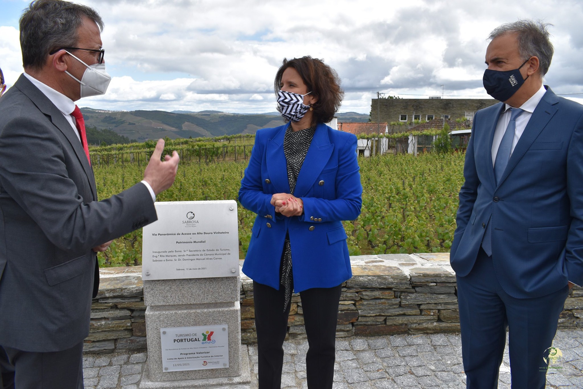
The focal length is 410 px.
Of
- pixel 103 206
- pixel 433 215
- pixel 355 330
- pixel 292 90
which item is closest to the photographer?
pixel 103 206

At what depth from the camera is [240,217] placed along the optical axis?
7664mm

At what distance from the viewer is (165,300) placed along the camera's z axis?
2.95 meters

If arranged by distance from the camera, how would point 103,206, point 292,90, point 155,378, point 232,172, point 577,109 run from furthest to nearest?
point 232,172, point 155,378, point 292,90, point 577,109, point 103,206

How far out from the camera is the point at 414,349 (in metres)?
3.50

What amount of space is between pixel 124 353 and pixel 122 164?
2923 centimetres

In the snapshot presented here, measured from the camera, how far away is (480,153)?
2275 millimetres

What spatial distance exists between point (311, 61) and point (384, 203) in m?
5.82

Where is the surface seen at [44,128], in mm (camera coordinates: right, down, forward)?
(-912, -244, 1519)

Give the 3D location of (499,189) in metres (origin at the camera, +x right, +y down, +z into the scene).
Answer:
(1.08, -0.03, 2.12)

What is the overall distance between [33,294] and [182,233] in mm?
1242

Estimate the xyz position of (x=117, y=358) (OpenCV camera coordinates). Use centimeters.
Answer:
(-145, 136, 341)

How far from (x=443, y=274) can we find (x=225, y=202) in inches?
84.0

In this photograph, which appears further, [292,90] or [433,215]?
[433,215]

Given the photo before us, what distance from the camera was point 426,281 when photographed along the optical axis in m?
3.71

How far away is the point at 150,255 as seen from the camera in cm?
283

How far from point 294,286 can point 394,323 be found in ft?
6.03

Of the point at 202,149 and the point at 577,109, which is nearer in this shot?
the point at 577,109

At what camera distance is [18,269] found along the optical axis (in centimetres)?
160

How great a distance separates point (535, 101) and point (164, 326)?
275cm

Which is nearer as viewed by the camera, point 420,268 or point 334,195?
point 334,195

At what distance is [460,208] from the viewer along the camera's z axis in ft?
8.20

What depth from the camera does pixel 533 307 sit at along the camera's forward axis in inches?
80.9
